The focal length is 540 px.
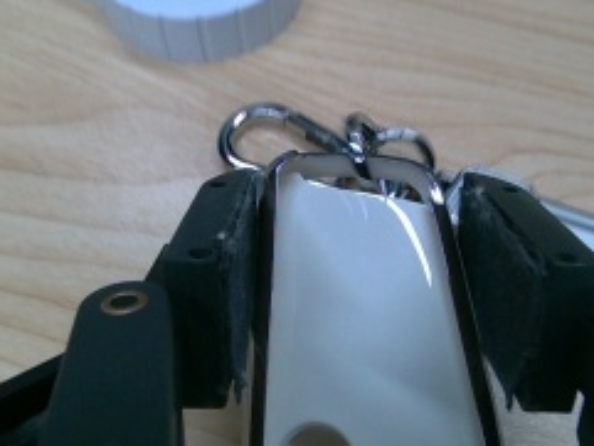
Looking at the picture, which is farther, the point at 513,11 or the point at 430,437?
the point at 513,11

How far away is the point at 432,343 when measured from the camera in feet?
0.278

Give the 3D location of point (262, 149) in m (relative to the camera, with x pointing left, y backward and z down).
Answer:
(0.008, -0.134, -0.019)

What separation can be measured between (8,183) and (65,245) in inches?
0.93

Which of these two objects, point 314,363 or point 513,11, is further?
point 513,11

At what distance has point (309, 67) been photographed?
147mm

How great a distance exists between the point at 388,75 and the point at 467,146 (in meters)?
0.030

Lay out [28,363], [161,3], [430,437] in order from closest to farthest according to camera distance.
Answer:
1. [430,437]
2. [28,363]
3. [161,3]

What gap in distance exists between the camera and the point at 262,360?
8.5 cm

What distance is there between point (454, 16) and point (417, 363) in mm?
115

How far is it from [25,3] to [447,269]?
0.147 metres

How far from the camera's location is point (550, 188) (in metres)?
0.128

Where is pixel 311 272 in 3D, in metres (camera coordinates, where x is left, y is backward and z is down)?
(-0.003, -0.092, 0.008)

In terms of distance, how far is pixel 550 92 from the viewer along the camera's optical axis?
0.142m

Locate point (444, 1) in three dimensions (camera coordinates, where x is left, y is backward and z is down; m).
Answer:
(-0.045, -0.160, -0.068)

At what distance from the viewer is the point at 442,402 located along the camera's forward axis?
80mm

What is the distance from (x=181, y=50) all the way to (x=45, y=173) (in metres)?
0.048

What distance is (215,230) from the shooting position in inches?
3.16

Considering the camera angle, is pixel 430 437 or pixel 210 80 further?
pixel 210 80

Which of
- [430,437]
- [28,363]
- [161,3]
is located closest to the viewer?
[430,437]

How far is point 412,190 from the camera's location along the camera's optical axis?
0.107 metres

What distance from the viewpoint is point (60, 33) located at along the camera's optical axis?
0.154 meters

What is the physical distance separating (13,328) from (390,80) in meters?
0.109
